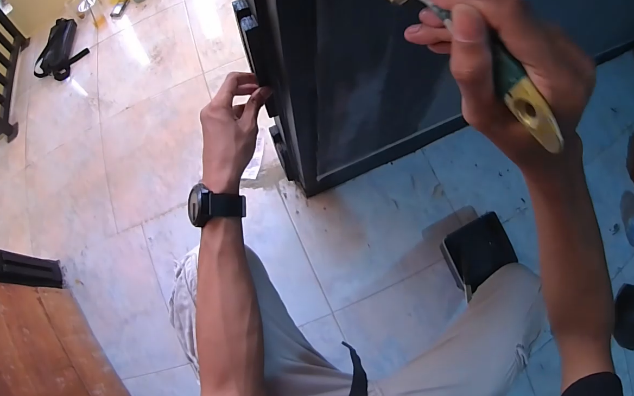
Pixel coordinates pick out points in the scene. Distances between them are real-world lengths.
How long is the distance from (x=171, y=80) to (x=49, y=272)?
2.312 ft

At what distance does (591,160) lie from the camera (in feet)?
2.74

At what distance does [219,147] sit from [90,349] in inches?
29.49

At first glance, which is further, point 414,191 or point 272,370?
point 414,191

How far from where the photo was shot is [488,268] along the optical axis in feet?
2.60

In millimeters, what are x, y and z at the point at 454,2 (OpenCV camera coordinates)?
(62, -87, 123)

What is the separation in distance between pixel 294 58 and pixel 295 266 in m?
0.58

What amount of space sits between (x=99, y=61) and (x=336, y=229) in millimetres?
1072

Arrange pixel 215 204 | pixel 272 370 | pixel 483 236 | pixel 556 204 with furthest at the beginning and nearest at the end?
pixel 483 236 > pixel 272 370 > pixel 215 204 > pixel 556 204

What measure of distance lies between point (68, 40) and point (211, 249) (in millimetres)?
1303

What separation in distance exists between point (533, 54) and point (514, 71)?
1.3cm

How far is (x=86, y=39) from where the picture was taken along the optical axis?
1010mm

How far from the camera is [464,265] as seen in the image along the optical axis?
2.501 ft

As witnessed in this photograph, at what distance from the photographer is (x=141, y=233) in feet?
2.71

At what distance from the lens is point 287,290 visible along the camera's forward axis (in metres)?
0.80

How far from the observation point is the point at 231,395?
0.996 ft

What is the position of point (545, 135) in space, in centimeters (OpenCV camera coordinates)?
(10.4, -2.5, 12.5)

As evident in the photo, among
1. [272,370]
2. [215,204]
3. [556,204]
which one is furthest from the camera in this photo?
[272,370]

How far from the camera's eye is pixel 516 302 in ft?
1.70

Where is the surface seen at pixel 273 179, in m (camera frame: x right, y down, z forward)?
(-0.112, -0.046, 0.860)

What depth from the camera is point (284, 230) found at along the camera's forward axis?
32.72 inches

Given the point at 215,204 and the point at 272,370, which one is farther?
the point at 272,370

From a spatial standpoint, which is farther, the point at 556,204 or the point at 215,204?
the point at 215,204
